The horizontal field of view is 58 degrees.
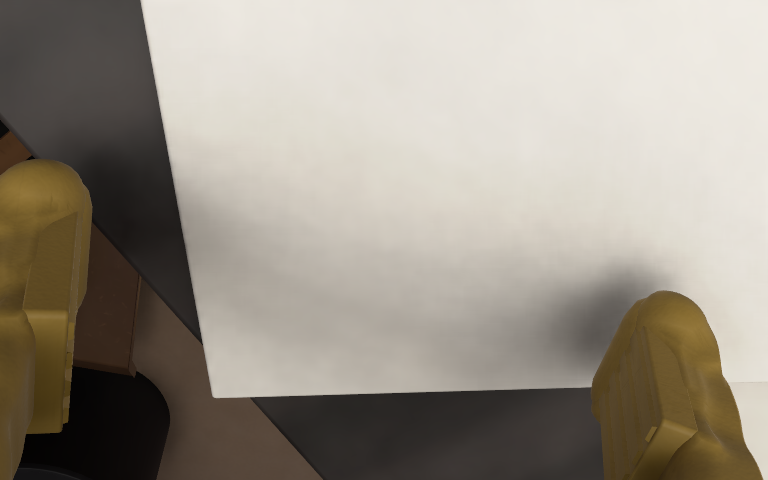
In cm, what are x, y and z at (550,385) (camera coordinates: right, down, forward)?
(3.8, 3.4, 16.1)

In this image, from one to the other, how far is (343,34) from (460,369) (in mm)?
78

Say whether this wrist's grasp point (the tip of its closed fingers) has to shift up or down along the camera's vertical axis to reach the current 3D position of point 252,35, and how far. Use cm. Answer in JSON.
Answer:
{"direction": "up", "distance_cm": 4.6}

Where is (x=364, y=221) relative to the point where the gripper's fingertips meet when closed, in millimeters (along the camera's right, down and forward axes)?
(0, -14, 5)

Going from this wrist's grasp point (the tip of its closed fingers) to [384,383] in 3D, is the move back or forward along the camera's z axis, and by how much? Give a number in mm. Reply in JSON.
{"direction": "forward", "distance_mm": 25}

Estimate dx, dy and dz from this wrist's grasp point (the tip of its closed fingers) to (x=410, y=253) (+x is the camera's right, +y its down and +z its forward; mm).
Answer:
(9, -7, 9)

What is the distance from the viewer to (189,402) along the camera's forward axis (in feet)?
3.785

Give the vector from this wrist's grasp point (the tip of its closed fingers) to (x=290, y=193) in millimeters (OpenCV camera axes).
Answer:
(-14, -19, 2)

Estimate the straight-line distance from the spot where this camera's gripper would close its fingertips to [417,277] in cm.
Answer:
1.6

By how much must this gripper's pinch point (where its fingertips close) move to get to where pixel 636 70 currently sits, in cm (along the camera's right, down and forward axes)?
(5.0, -4.1, -0.8)

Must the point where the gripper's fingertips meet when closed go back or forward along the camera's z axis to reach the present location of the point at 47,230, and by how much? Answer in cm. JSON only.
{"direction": "back", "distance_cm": 2.9}

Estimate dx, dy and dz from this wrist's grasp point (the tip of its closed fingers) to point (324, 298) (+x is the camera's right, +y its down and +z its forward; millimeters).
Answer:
(-9, 3, 14)

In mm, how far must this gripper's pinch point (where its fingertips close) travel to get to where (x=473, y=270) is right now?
25

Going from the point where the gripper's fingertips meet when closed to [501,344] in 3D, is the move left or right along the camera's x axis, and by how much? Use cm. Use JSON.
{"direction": "right", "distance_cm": 3.0}

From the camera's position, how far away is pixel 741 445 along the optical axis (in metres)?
0.107

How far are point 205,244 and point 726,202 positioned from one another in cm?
10.5

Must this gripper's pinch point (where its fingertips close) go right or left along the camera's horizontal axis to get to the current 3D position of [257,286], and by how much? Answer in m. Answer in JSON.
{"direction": "left", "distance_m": 0.023}

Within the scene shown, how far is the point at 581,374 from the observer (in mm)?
159

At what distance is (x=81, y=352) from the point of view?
0.935 meters

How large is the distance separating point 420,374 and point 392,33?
7.6cm
